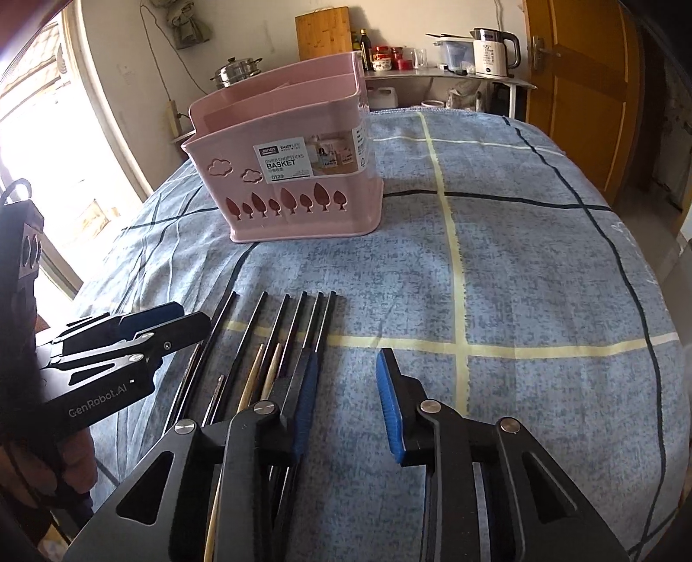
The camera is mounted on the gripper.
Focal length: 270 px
| depth to pixel (x=196, y=221) | 28.3 cm. |
| Distance (pixel (x=199, y=184), pixel (x=526, y=375)) | 48.3 cm. |
| distance to pixel (x=199, y=184) minus distance to pixel (x=190, y=156) | 20.1 cm. |
| est. distance pixel (x=469, y=304) to pixel (x=514, y=408) | 6.8 cm. |
| nearer item, pixel (x=526, y=375) vs pixel (x=469, y=304) | Pixel (x=526, y=375). |
| pixel (x=521, y=154) depth | 26.1 cm. |
| pixel (x=514, y=408) observed depth | 10.6 cm. |
